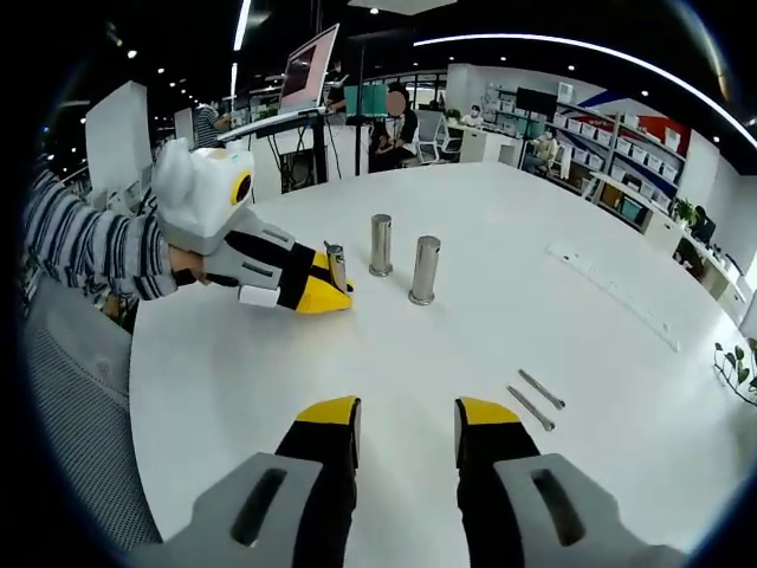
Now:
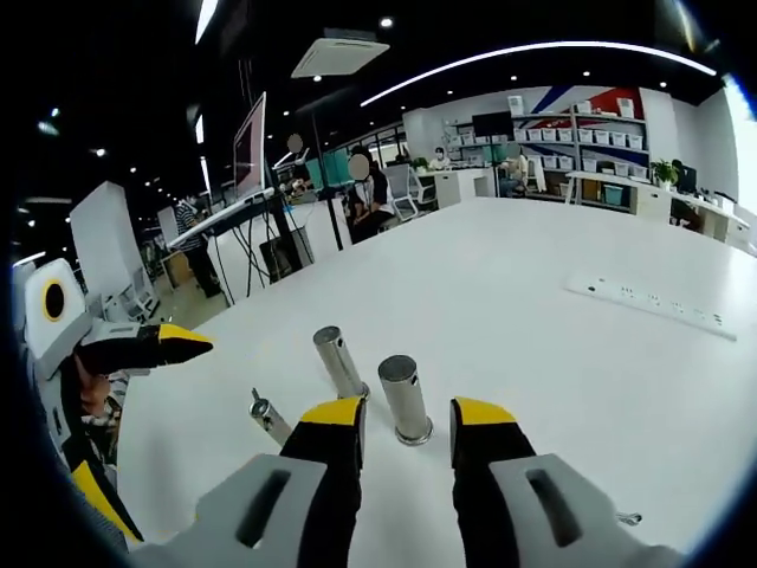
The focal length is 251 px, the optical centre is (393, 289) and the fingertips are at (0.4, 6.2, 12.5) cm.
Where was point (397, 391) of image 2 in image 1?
[425, 255]
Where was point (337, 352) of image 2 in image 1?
[385, 230]
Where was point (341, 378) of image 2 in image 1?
[379, 253]
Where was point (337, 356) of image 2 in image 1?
[383, 234]
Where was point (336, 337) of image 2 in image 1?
[387, 221]
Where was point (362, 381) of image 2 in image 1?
[387, 263]
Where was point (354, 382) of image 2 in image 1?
[386, 258]
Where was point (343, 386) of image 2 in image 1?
[377, 260]
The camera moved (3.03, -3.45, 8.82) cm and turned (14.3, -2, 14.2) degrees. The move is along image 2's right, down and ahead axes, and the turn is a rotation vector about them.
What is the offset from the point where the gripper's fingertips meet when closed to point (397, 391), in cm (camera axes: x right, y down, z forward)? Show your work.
Match in image 1: (425, 255)
Lens distortion: small
With the camera's turn undone = (425, 255) rotated by (-14.3, 2, -14.2) degrees = (432, 309)
Disparity in y = 309 - 391 = -82 px
Pixels from centre = 309 - 289 = 20 px
Depth = (focal length * move down - pixels from centre * move ahead) / disparity = (251 * (-3.45) - 20 * 8.82) / (-82) = (-865.95 - 176.4) / (-82) = -1042.35 / (-82) = 12.7 cm
Right of the camera ≈ 0.2 cm
Down from the camera ≈ 5.5 cm
From the fingertips = (right, down, depth) - fingertips = (0.2, 5.5, 12.7) - (0.4, 6.2, 12.5) = (-0.2, -0.7, 0.2) cm
Would the fingertips close on that exact spot? yes
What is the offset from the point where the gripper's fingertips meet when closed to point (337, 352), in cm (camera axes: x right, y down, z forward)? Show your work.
Match in image 1: (385, 230)
Lens distortion: too large to triangulate
Depth by eye ≈ 15.6 cm
Right of the camera ≈ -3.6 cm
Down from the camera ≈ 4.1 cm
From the fingertips = (right, down, depth) - fingertips = (-3.6, 4.1, 15.6) - (0.4, 6.2, 12.5) = (-4.0, -2.1, 3.1) cm
Would the fingertips close on that exact spot? no
